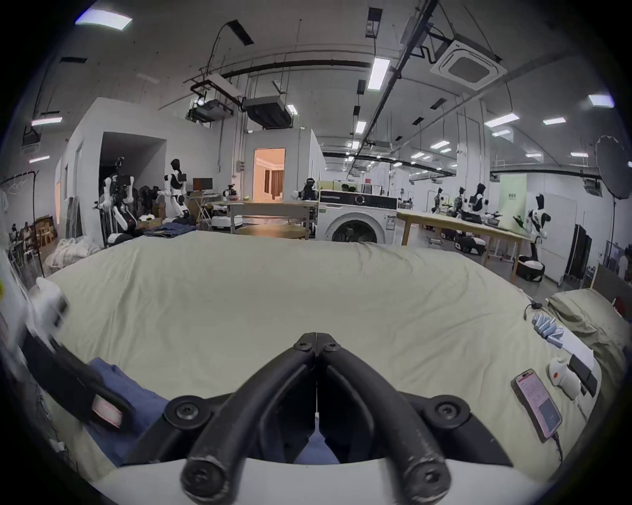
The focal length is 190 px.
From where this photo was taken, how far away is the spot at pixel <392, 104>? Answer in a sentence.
The range from the camera to the spot at pixel <392, 104> is 5.81 m.
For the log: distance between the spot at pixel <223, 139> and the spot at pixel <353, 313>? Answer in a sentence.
The Euclidean distance from the spot at pixel <223, 139> to the spot at pixel <353, 313> measures 6.82 m.
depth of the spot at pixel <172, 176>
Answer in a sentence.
From where the picture was taken, the spot at pixel <172, 176> is about 2.73 m away.
